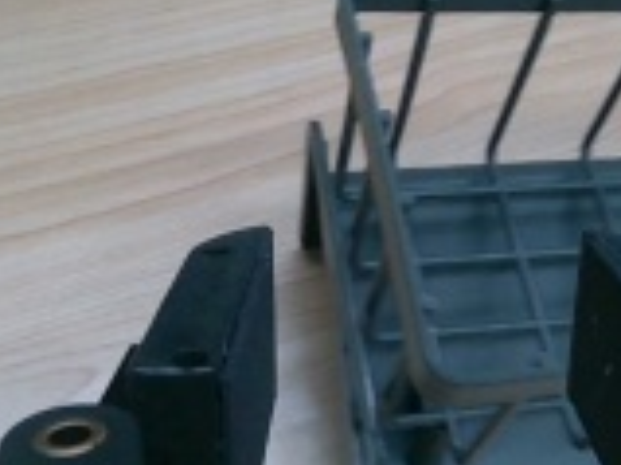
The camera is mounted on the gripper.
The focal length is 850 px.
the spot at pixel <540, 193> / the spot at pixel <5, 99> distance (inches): 6.7
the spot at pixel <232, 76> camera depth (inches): 11.5
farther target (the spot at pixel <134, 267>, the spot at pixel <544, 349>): spot at pixel <134, 267>
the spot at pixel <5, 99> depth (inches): 11.0
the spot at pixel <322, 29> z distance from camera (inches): 12.2
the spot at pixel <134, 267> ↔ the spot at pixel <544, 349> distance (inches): 4.6
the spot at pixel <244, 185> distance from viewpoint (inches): 10.5
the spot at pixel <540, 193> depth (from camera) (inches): 9.2
